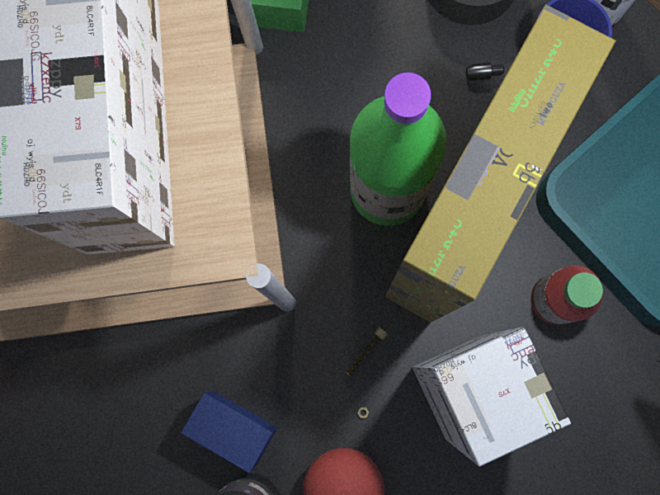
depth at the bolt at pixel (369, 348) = 823 mm.
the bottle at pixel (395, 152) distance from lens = 626 mm.
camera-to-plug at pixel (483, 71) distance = 851 mm.
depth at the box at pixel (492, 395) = 609 mm.
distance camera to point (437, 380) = 624 mm.
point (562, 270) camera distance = 763 mm.
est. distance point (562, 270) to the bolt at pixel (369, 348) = 198 mm.
